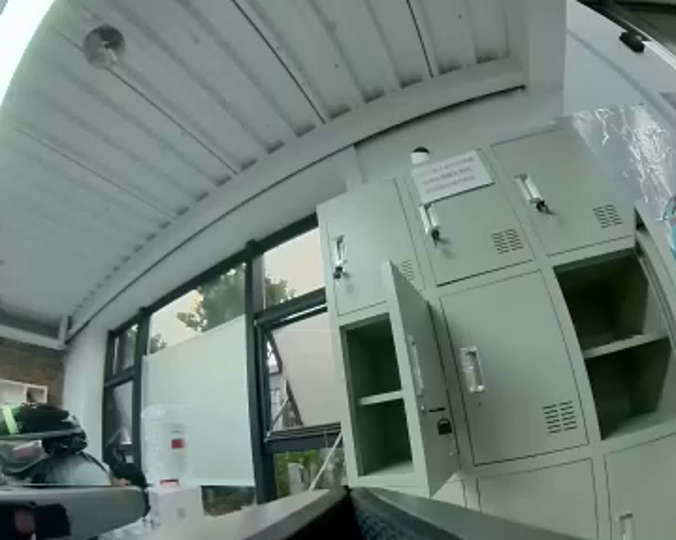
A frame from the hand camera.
Compared with the spot at (x=200, y=412), is the spot at (x=177, y=290) farther from the camera? Write 1 for yes and 0 for no. -> 1
Going by depth from the camera, is the spot at (x=189, y=241) the nearer one relative to the spot at (x=531, y=285)? Write 1 for yes and 0 for no. -> 0
What distance separates the spot at (x=155, y=262) from the camera (m)? Round it. Reply in plain English. -> The camera is 2.5 m from the spot at (x=155, y=262).
